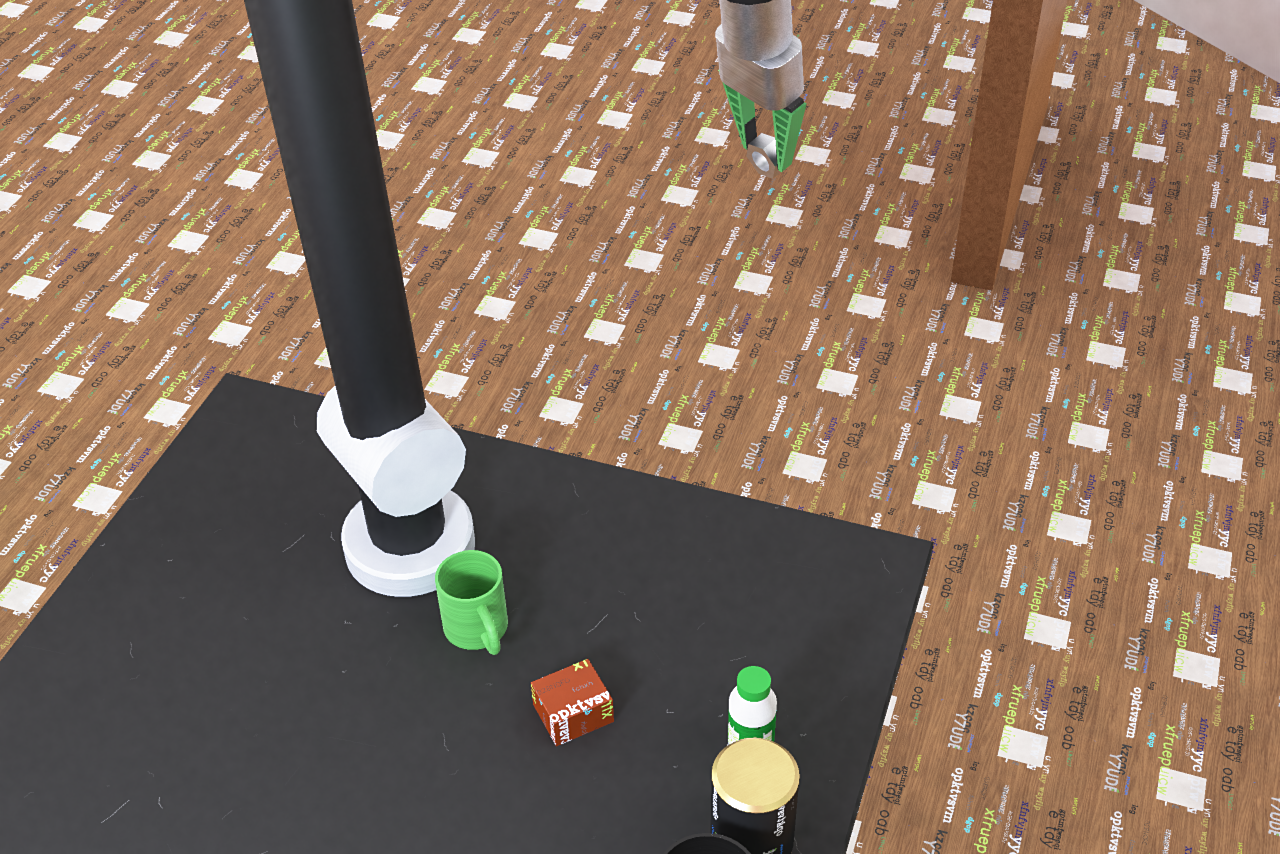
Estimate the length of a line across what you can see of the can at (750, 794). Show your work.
Real size ≈ 7.2 cm
Edge pixels: (711, 792), (797, 798)
Size in the image = sqrt((797 - 711)^2 + (798 - 792)^2) = 86 px
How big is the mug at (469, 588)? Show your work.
Real size ≈ 9.6 cm
Edge pixels: (465, 551), (477, 648)
Size in the image = sqrt((477 - 465)^2 + (648 - 551)^2) = 98 px
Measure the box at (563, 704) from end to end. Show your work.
Real size ≈ 6.7 cm
Edge pixels: (540, 715), (605, 687)
Size in the image = sqrt((605 - 540)^2 + (715 - 687)^2) = 71 px
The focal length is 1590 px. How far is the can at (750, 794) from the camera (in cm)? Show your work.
Distance from the camera = focal length * real size / size in the image = 1590 * 7.2 / 86 = 133.1 cm
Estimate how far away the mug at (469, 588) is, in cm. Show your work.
Distance from the camera = focal length * real size / size in the image = 1590 * 9.6 / 98 = 155.8 cm
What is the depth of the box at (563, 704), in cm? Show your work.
Distance from the camera = focal length * real size / size in the image = 1590 * 6.7 / 71 = 150.0 cm
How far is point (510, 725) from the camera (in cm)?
151.0
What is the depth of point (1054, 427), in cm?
303.9
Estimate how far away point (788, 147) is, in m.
1.602
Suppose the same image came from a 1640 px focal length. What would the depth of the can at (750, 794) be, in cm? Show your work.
Distance from the camera = focal length * real size / size in the image = 1640 * 7.2 / 86 = 137.3 cm
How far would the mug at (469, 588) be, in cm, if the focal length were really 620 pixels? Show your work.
Distance from the camera = focal length * real size / size in the image = 620 * 9.6 / 98 = 60.7 cm
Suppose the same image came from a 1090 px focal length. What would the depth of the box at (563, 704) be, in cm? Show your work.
Distance from the camera = focal length * real size / size in the image = 1090 * 6.7 / 71 = 102.9 cm
